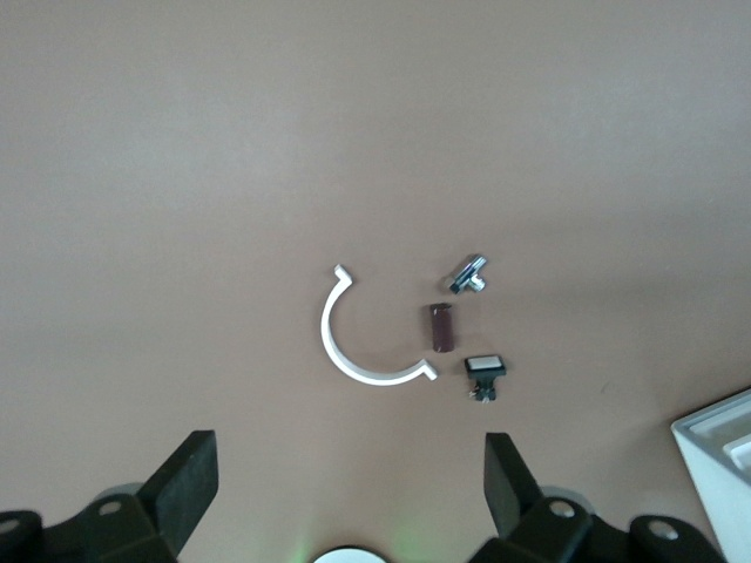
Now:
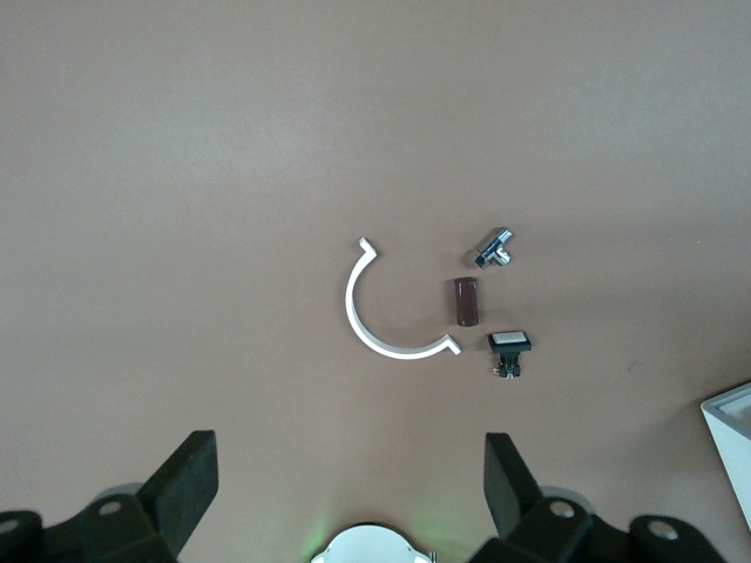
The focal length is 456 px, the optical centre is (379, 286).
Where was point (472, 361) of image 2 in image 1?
[448, 386]
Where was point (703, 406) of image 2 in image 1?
[674, 426]
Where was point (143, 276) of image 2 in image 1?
[116, 304]
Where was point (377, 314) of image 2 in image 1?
[353, 341]
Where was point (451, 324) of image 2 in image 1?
[427, 349]
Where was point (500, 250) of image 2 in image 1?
[475, 277]
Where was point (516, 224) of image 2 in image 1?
[490, 251]
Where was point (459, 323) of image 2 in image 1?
[435, 348]
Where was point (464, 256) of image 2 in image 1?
[439, 282]
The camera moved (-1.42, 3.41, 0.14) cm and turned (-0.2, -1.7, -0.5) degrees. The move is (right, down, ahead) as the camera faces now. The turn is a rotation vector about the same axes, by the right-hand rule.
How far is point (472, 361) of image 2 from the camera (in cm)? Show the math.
Match in image 1: (448, 386)
Lens distortion: small
With the camera's turn undone = (448, 386) rotated by (0.2, 1.7, 0.5) degrees = (461, 385)
Disparity in y = 385 − 361 = 24 px
Pixels from centre = 385 − 286 = 99 px
Depth = (focal length × move down − pixels from centre × move ahead) ÷ disparity = (456 × 3.41 − 99 × 0.14) ÷ 24 = (1554.96 − 13.86) ÷ 24 = 1541.1 ÷ 24 = 64.2 cm
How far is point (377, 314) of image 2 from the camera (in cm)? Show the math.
Match in image 1: (353, 341)
Lens distortion: small
With the camera's turn undone = (353, 341) rotated by (0.2, 1.7, 0.5) degrees = (366, 339)
Disparity in y = 339 − 314 = 25 px
Pixels from centre = 339 − 286 = 53 px
Depth = (focal length × move down − pixels from centre × move ahead) ÷ disparity = (456 × 3.41 − 53 × 0.14) ÷ 25 = (1554.96 − 7.42) ÷ 25 = 1547.54 ÷ 25 = 61.9 cm
